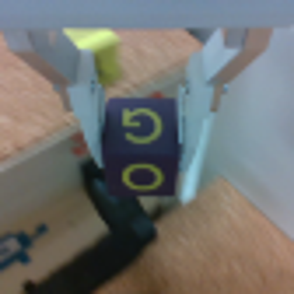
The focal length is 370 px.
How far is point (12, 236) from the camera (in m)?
0.297
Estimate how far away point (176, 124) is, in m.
0.172
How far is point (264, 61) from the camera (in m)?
0.321
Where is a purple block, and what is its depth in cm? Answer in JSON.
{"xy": [141, 148], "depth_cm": 16.3}
